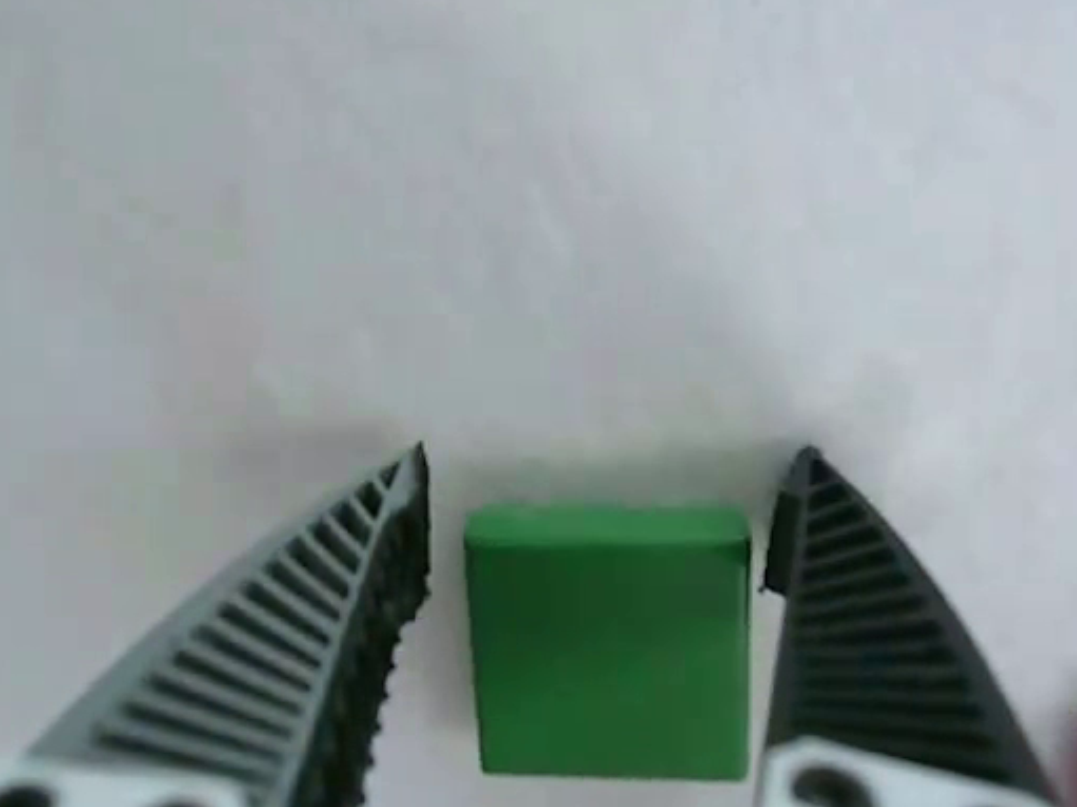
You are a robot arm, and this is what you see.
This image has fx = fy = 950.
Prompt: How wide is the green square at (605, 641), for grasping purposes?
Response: Probably around 34 mm.

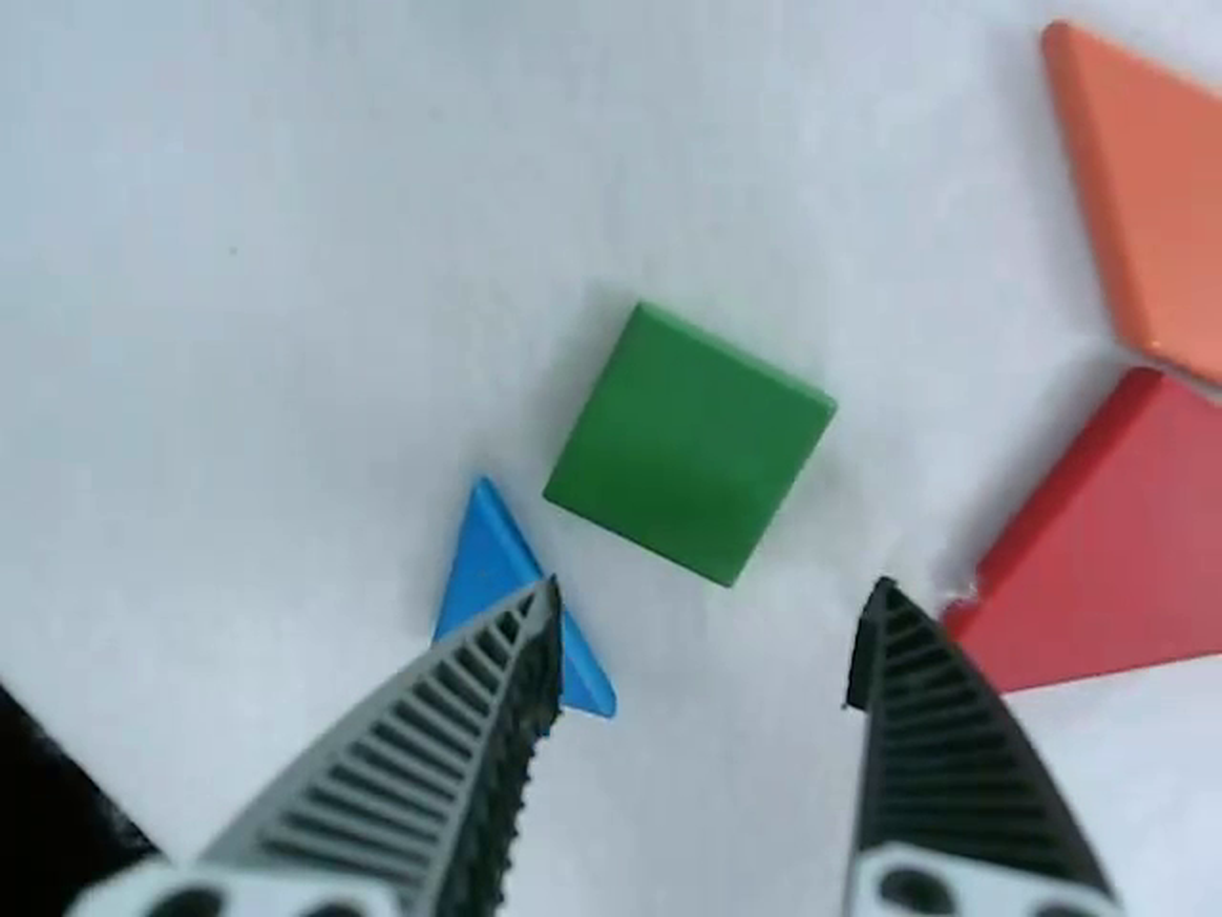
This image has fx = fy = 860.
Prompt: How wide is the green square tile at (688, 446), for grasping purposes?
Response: Probably around 36 mm.

